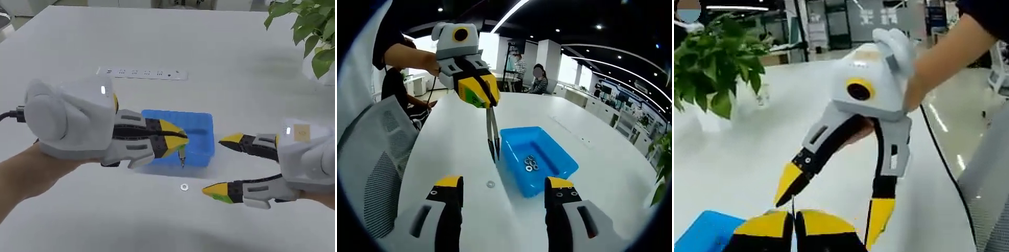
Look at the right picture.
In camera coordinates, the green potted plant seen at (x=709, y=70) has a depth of 43.0 centimetres.
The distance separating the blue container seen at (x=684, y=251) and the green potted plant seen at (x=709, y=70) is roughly 39.6 centimetres.
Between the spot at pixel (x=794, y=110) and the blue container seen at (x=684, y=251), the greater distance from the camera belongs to the spot at pixel (x=794, y=110).
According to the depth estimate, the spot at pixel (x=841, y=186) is 36.9 centimetres from the camera.
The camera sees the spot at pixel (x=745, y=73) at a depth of 52.8 centimetres.
